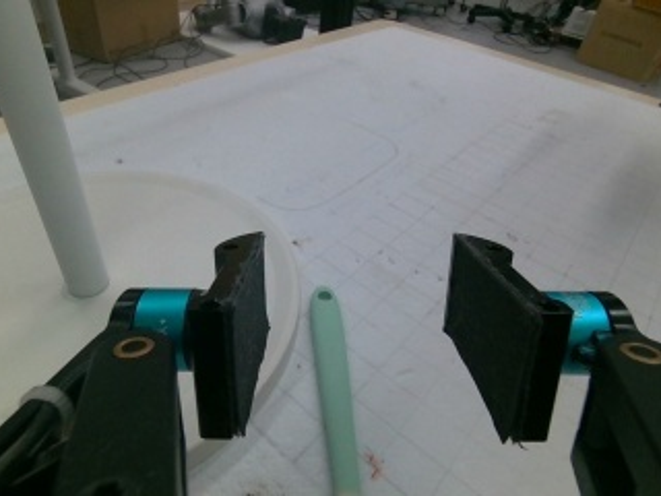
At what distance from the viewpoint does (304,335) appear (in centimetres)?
22.3

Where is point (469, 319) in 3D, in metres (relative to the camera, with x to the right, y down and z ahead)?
(0.030, 0.015, 0.096)

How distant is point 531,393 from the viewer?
7.5 cm

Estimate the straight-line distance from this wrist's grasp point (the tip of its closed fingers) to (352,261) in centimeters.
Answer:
15.6

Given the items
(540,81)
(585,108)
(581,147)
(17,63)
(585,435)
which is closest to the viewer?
(585,435)

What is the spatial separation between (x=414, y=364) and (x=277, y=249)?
9.7cm

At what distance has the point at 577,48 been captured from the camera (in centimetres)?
308.4

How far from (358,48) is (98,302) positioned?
1.618 ft

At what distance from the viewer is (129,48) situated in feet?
7.171

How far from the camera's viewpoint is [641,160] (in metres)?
0.419

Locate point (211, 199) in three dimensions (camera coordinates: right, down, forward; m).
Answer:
(-0.076, -0.031, 0.283)

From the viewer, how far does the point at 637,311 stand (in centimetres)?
26.5

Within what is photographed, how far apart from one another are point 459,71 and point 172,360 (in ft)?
1.887

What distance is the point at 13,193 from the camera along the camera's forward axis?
0.858 feet

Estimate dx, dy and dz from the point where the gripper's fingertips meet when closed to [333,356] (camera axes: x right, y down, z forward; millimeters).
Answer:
(-4, 44, 98)

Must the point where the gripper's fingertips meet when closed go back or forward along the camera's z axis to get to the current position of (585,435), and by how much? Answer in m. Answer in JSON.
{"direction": "back", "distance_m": 0.043}

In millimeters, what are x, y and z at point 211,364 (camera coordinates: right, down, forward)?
(-20, 20, 75)

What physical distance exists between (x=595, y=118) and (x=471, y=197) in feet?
0.828

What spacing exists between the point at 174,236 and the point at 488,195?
0.754ft

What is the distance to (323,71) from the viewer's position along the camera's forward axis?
0.509 meters

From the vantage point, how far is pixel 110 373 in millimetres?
61

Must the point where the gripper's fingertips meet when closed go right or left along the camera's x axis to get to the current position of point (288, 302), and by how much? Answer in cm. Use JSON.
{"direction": "left", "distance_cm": 2.7}

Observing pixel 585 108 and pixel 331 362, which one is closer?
pixel 331 362

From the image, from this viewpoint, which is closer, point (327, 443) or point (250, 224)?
point (327, 443)

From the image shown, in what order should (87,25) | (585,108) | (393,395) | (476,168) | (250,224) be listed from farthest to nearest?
1. (87,25)
2. (585,108)
3. (476,168)
4. (250,224)
5. (393,395)

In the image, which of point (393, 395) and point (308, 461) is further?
point (393, 395)

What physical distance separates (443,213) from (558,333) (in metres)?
0.252
